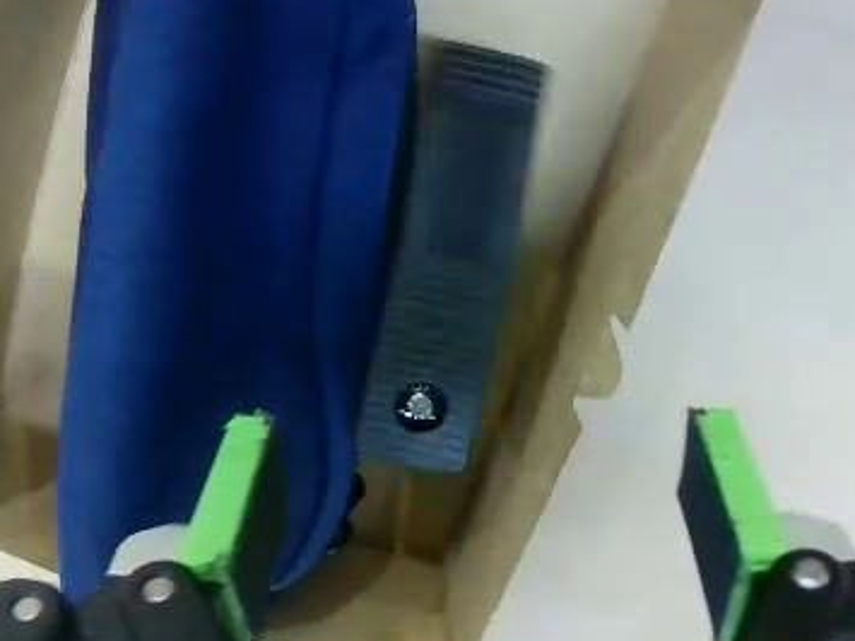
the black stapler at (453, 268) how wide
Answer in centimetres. 3.5 centimetres.
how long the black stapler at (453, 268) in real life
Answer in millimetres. 129 millimetres.
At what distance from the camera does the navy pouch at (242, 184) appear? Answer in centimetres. 22.3 centimetres.
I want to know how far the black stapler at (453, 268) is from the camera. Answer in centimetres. 25.2 centimetres.
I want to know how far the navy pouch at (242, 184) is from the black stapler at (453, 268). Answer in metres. 0.067 metres.
